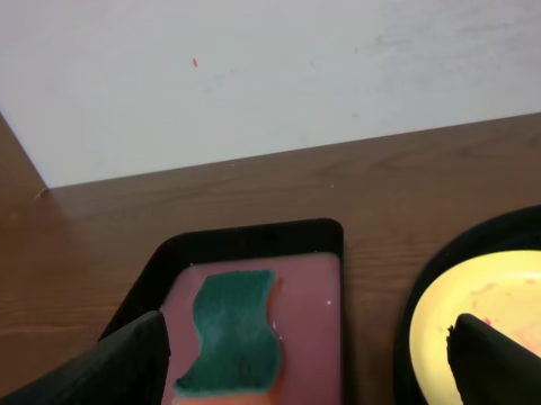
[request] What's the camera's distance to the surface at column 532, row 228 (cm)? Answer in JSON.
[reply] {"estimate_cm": 31.5}
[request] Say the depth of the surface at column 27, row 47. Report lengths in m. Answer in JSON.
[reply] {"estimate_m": 0.585}
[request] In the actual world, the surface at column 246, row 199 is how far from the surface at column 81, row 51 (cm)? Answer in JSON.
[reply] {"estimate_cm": 34.0}
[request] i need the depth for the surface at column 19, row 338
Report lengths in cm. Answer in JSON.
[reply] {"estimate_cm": 38.1}
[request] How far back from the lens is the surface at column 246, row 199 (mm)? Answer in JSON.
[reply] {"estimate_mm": 510}
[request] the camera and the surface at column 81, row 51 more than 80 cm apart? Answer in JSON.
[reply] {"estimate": false}
